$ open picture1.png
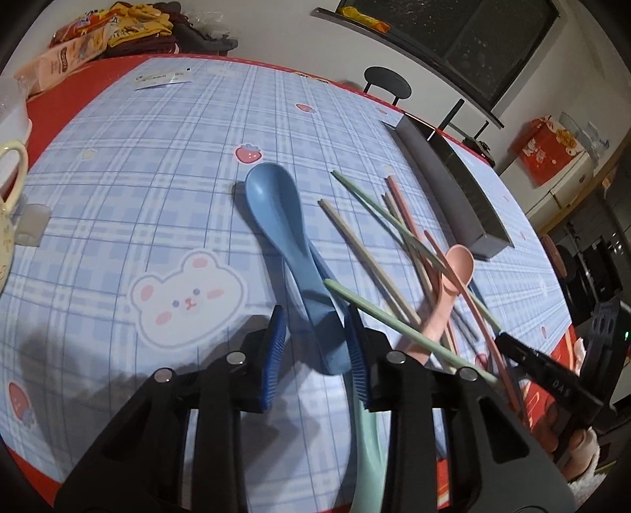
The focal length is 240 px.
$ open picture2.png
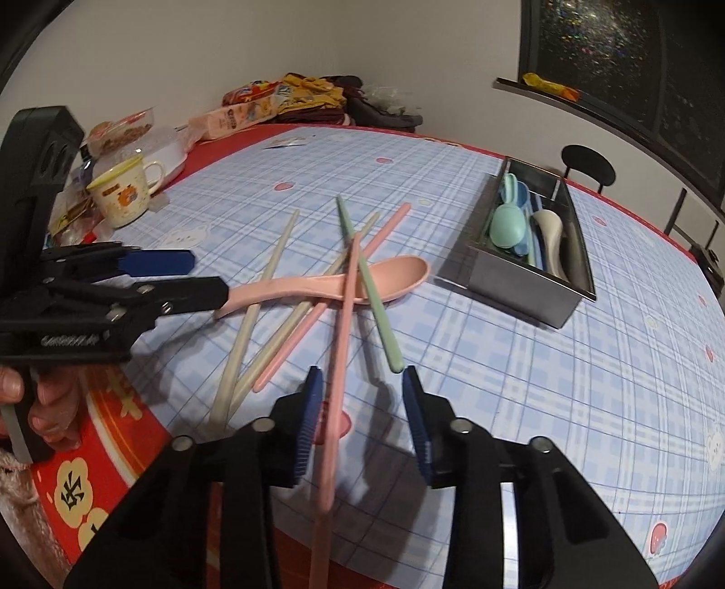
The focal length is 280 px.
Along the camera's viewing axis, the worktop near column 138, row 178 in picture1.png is 5.6 inches out.
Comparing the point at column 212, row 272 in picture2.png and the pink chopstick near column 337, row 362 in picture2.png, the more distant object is the point at column 212, row 272 in picture2.png.
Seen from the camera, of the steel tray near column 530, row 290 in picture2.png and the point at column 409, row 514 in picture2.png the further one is the steel tray near column 530, row 290 in picture2.png.
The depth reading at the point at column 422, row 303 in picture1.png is 7.1 inches.
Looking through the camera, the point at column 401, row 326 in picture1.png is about 5.4 inches away.
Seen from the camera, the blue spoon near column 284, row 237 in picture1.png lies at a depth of 6.1 inches.
